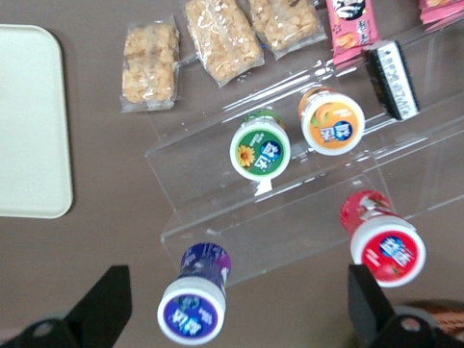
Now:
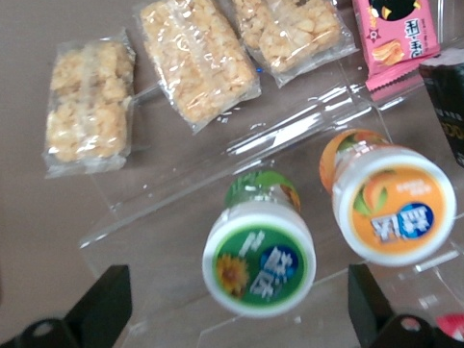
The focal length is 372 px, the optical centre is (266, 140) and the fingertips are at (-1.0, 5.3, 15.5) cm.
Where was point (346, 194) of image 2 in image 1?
[307, 115]
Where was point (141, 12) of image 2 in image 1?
[185, 4]
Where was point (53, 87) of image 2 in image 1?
[125, 53]
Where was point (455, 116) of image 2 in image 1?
[375, 80]
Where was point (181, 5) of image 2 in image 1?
[214, 2]
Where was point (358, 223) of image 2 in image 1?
[313, 131]
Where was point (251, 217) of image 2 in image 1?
[257, 125]
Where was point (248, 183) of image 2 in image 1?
[255, 115]
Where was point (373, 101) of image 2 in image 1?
[334, 71]
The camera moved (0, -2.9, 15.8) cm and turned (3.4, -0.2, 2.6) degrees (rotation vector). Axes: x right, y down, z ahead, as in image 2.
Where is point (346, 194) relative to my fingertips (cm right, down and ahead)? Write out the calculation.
Match in image 1: (307, 115)
Lens distortion: small
Without the rotation = (307, 115) rotated by (-3.4, 0.2, -2.6) degrees = (308, 135)
Parallax in y = 135 − 194 = -59 px
Pixels from centre = 135 − 140 = -5 px
Depth = (focal length × move down − pixels from centre × move ahead) ÷ parallax = (372 × (-2.9) − (-5) × 15.8) ÷ (-59) = (-1078.8 − (-79)) ÷ (-59) = -999.8 ÷ (-59) = 16.9 cm
Right of the camera = (x − centre x) × depth ÷ focal length = (346 − 266) × 16.9 ÷ 372 = 3.6 cm
Down from the camera = (y − centre y) × depth ÷ focal length = (194 − 140) × 16.9 ÷ 372 = 2.5 cm
Offset = (right, down, depth) − fingertips = (3.6, 2.5, 16.9) − (-1.0, 5.3, 15.5) = (4.6, -2.8, 1.4) cm
If I closed now, would that point be between the fingertips? no
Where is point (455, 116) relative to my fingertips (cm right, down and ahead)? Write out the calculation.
Match in image 1: (375, 80)
Lens distortion: small
Without the rotation = (375, 80) rotated by (-3.4, 0.2, -2.6) degrees = (373, 98)
Parallax in x = 373 − 455 = -82 px
Pixels from centre = 373 − 266 = 107 px
Depth = (focal length × move right − pixels from centre × move ahead) ÷ parallax = (372 × 0 − 107 × 15.8) ÷ (-82) = (0 − 1690.6) ÷ (-82) = -1690.6 ÷ (-82) = 20.6 cm
Right of the camera ≈ 10.6 cm
Down from the camera ≈ -1.4 cm
Offset = (right, down, depth) − fingertips = (10.6, -1.4, 20.6) − (-1.0, 5.3, 15.5) = (11.6, -6.7, 5.1) cm
If I closed now, would that point be between the fingertips? no
